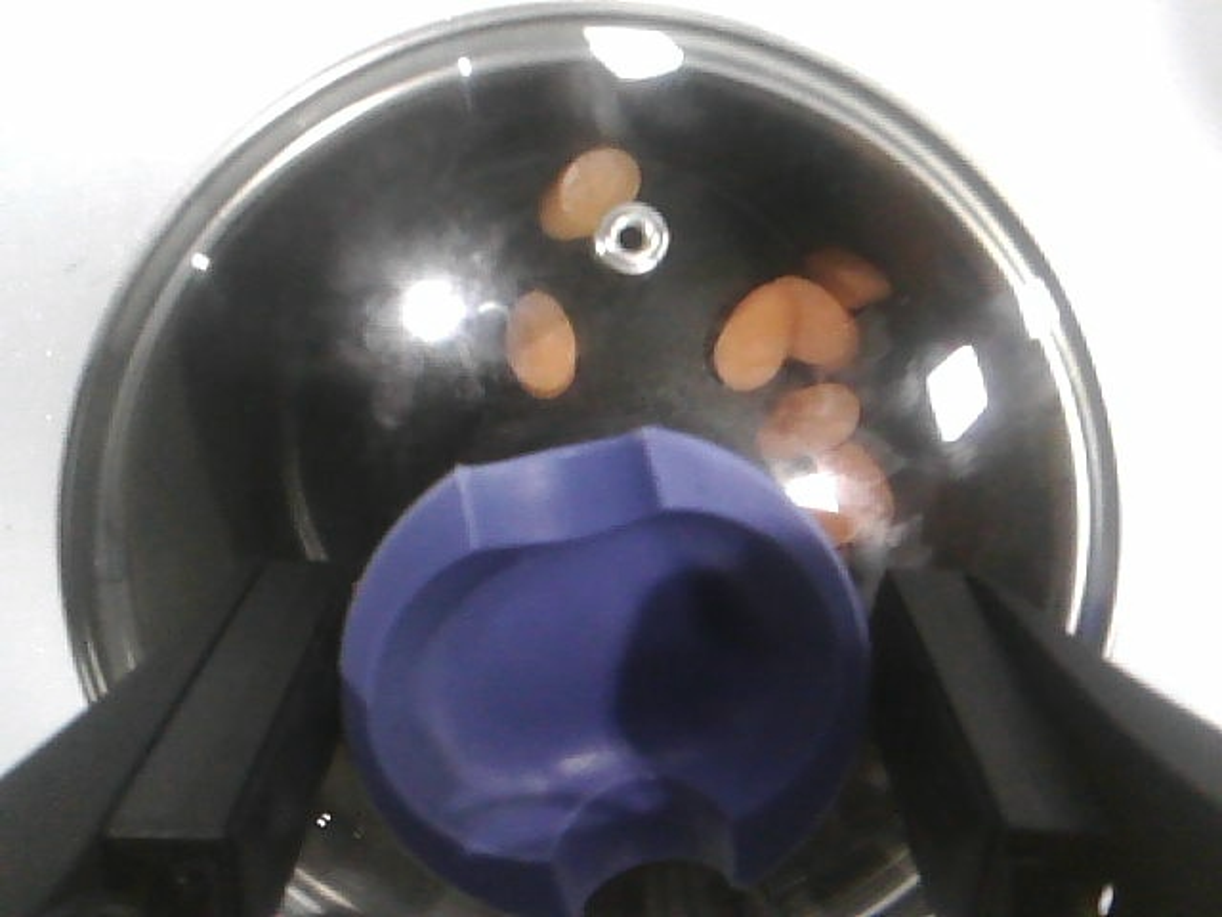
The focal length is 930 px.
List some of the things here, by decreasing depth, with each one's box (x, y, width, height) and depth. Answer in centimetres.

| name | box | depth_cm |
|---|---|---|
| orange bean | [817, 441, 78, 94] | 24.3 |
| orange bean | [756, 382, 105, 78] | 23.8 |
| orange bean | [775, 277, 84, 94] | 23.3 |
| orange bean | [506, 290, 71, 109] | 23.2 |
| orange bean | [712, 281, 82, 111] | 23.2 |
| orange bean | [804, 246, 88, 65] | 22.6 |
| glass pot lid | [61, 8, 1054, 907] | 22.3 |
| orange bean | [538, 147, 104, 94] | 22.1 |

